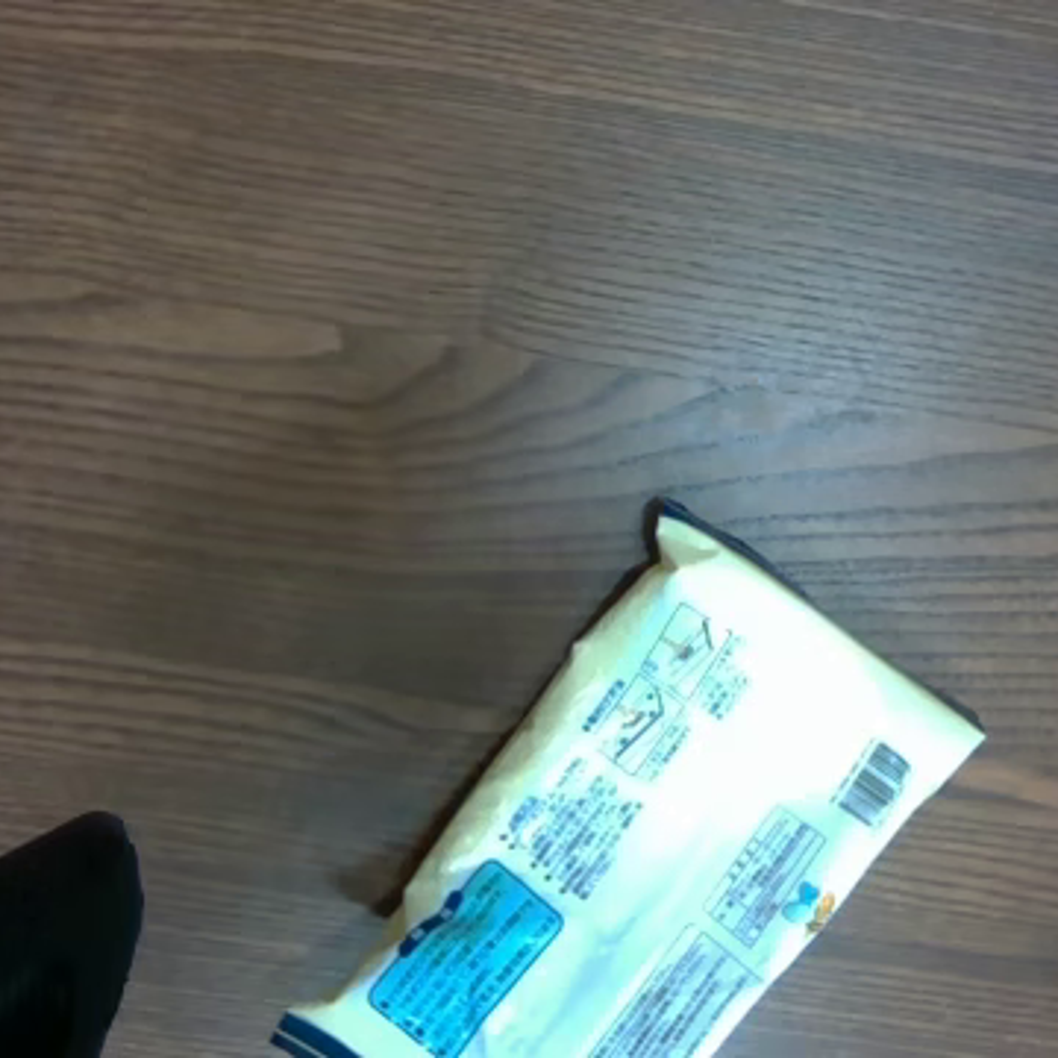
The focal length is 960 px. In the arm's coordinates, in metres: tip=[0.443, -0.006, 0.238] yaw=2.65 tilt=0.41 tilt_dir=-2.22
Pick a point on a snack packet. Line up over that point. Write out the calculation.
Snack packet: pixel (724, 759)
Spot straight below the gripper: (570, 590)
Gap right in the image ≈ 0.052 m
Gap up in the image ≈ -0.053 m
Image right, in the arm's axes = (cos(yaw), sin(yaw)) = (cos(2.65), sin(2.65)) = (-0.882, 0.472)
Image up, in the arm's axes = (-sin(yaw), cos(yaw)) = (-0.472, -0.882)
Move = gap right · image right + gap up · image up = 0.052 · (-0.882, 0.472) + (-0.053) · (-0.472, -0.882) = (-0.021, 0.071) m
New position = tip + move = (0.443, -0.006) + (-0.021, 0.071) = (0.422, 0.065) m
Length of the move = √((-0.021)² + 0.071²) = 0.074 m
Lined up already (within 0.02 m)? 0.074 ≥ 0.02, so no
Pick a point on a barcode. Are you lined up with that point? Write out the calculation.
Barcode: pixel (874, 789)
Spot straight below the gripper: (570, 590)
Gap right in the image ≈ 0.098 m
Gap up in the image ≈ -0.059 m
Image right, in the arm's axes = (cos(yaw), sin(yaw)) = (cos(2.65), sin(2.65)) = (-0.882, 0.472)
Image up, in the arm's axes = (-sin(yaw), cos(yaw)) = (-0.472, -0.882)
Move = gap right · image right + gap up · image up = 0.098 · (-0.882, 0.472) + (-0.059) · (-0.472, -0.882) = (-0.059, 0.098) m
New position = tip + move = (0.443, -0.006) + (-0.059, 0.098) = (0.384, 0.092) m
Length of the move = √((-0.059)² + 0.098²) = 0.114 m
Lined up (within 0.02 m)? 0.114 ≥ 0.02, so no
